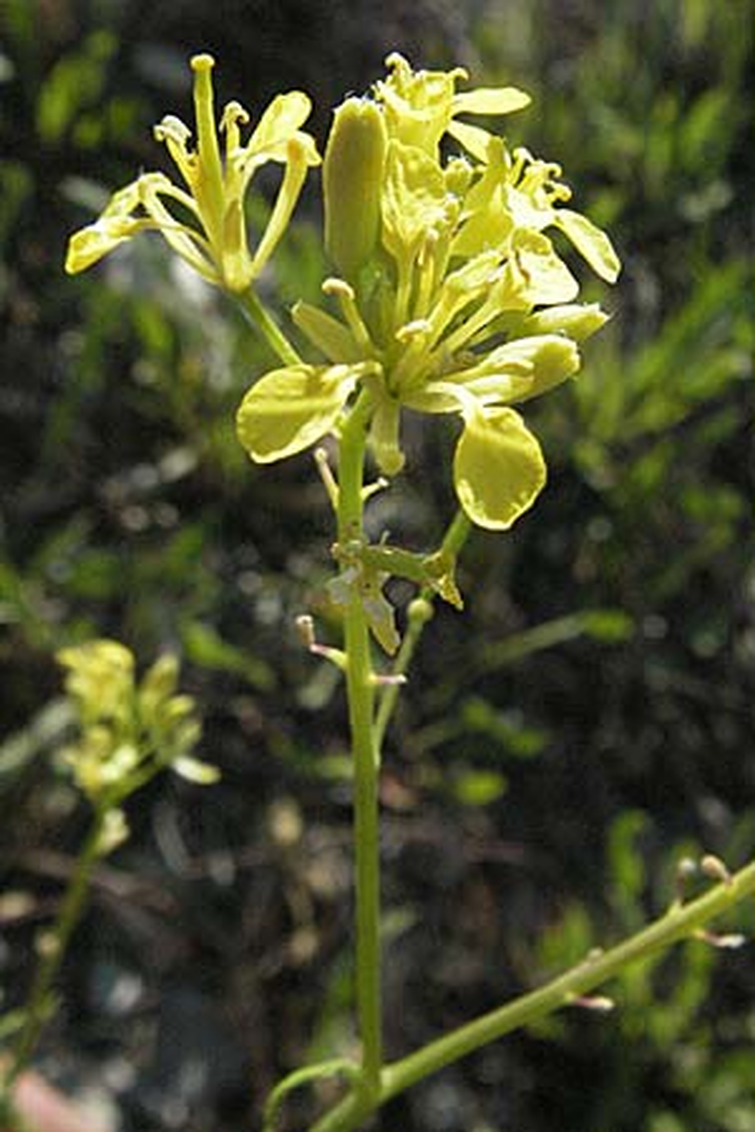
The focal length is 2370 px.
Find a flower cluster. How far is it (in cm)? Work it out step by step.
Pixel: (393, 267)
Edges: (172, 116), (559, 383)
Span in pixels = √((559 - 172)² + (383 - 116)²) = 470 px
Physical span ≈ 2.5 cm
Distance = focal length · physical span / span in pixels = 2370 · 2.5 / 470 = 12.6 cm
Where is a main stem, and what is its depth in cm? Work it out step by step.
Pixel: (363, 760)
Edges: (358, 403), (373, 1098)
Span in pixels = √((373 - 358)² + (1098 - 403)²) = 695 px
Physical span ≈ 3.9 cm
Distance = focal length · physical span / span in pixels = 2370 · 3.9 / 695 = 13.3 cm
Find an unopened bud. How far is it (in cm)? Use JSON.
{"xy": [353, 184], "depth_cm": 12.3}
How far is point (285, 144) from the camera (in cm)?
12.8
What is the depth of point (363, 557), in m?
0.123
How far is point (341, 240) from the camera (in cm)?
12.5
